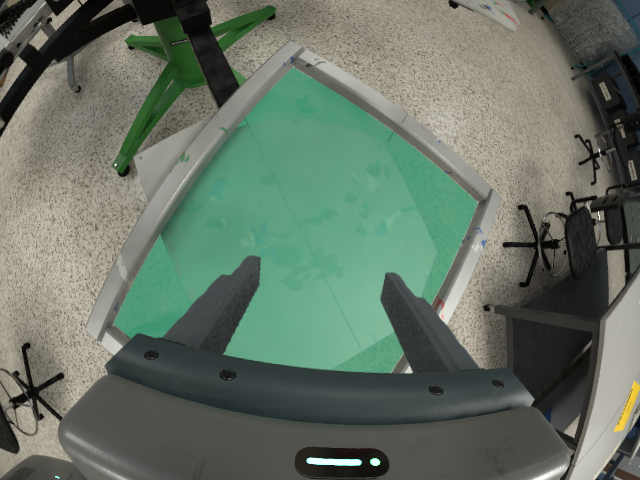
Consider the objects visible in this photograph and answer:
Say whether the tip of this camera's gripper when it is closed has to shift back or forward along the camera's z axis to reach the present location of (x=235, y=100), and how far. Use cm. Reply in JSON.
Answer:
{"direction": "forward", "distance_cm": 16.8}

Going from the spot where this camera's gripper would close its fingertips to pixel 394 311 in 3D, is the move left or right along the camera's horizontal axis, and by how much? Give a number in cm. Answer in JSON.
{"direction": "right", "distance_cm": 4.6}

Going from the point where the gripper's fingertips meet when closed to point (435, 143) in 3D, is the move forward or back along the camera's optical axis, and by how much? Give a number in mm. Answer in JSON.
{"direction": "forward", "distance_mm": 227}

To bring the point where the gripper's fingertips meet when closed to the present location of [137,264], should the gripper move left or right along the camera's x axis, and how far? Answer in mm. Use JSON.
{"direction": "left", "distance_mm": 270}

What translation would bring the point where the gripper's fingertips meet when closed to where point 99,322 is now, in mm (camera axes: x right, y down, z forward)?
(-341, 97, 106)

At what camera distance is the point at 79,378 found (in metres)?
1.047

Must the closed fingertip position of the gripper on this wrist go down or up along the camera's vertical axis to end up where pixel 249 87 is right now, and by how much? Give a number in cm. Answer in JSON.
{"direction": "up", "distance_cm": 27.3}

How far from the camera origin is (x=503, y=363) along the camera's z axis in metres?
1.557

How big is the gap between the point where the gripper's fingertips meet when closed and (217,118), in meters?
0.311

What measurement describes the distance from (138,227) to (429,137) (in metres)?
0.492

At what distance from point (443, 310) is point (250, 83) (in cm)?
48.7

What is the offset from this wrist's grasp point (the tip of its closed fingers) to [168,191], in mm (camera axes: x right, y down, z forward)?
(-219, -100, 142)

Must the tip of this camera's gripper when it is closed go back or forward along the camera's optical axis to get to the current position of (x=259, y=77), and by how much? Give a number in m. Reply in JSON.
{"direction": "forward", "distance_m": 0.178}

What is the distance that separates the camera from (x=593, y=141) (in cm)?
212.0

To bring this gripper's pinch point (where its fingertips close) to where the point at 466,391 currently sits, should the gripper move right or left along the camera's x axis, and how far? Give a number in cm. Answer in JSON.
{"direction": "right", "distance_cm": 4.2}

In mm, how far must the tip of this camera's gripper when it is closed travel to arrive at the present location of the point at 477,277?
1684

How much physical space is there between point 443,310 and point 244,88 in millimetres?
485

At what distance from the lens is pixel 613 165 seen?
7.377 ft

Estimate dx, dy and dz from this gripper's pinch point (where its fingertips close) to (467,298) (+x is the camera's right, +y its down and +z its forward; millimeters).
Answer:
(921, 336, 1311)

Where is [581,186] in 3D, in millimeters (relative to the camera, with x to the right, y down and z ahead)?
(2776, -568, 1924)
